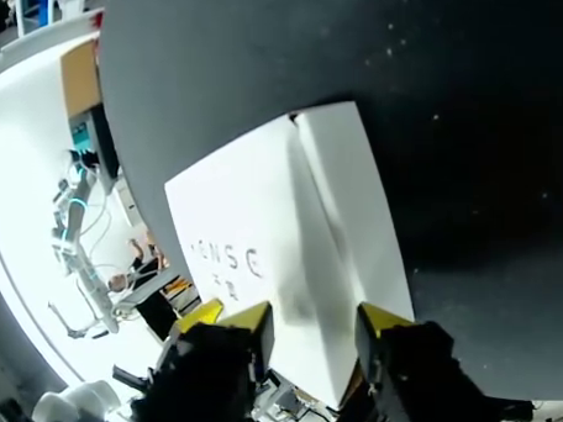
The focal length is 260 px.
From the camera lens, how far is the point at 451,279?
0.370ft

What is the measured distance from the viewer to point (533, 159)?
0.202 ft

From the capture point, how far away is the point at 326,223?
105 mm

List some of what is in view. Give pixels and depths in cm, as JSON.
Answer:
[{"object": "white box", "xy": [284, 236], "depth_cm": 11.5}]

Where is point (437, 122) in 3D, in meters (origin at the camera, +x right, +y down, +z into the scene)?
(0.063, -0.036, 0.087)

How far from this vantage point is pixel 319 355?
0.374 feet

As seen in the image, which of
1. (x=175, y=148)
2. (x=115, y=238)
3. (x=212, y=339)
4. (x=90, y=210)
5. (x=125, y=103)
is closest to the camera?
(x=212, y=339)

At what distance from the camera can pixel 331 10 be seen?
9.3 centimetres

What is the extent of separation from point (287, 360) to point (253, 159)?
0.390 feet

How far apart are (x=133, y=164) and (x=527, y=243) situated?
24.48 inches

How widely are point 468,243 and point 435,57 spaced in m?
0.086

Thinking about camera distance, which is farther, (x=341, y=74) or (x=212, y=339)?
(x=341, y=74)

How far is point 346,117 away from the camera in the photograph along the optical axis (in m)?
0.106

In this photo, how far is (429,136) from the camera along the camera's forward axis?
0.304 ft

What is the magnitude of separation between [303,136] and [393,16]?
0.066 metres

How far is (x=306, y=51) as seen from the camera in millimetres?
114

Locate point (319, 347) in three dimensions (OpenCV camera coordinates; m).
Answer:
(0.017, 0.067, 0.114)

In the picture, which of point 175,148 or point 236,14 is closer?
point 236,14
